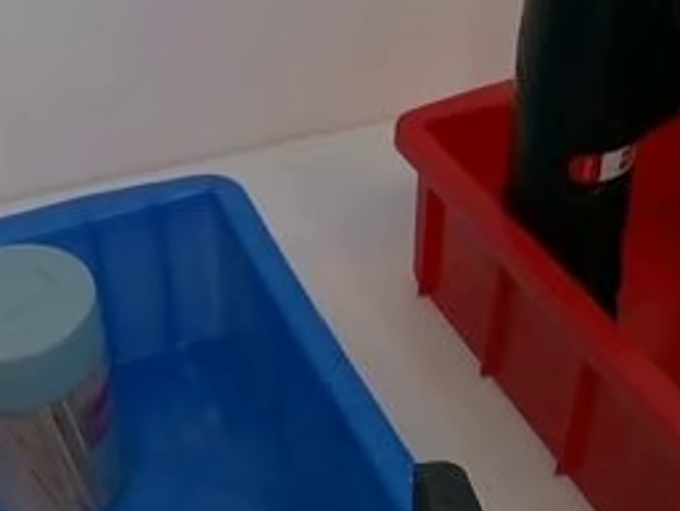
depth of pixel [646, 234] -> 44.3 cm
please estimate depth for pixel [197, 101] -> 46.4 cm
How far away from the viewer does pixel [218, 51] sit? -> 45.3 cm
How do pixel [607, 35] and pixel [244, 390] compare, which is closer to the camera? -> pixel [607, 35]
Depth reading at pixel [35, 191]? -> 45.5 cm
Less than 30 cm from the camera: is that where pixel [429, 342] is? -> no
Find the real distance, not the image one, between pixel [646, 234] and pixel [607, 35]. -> 16.1 cm
